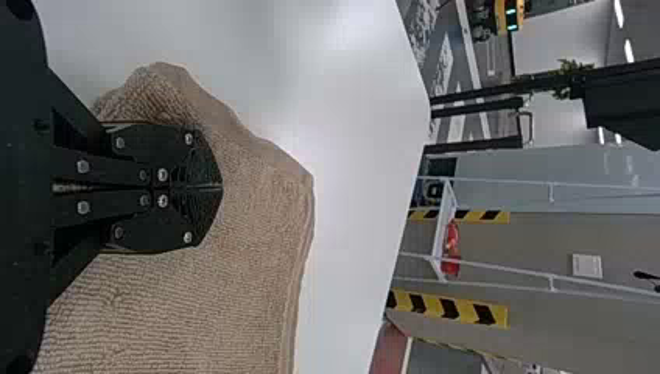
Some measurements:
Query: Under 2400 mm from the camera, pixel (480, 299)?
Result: yep
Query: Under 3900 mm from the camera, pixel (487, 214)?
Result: yep
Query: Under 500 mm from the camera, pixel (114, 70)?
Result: yep
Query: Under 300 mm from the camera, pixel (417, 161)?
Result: nope
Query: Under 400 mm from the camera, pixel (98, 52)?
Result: yep
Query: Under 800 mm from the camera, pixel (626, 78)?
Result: nope
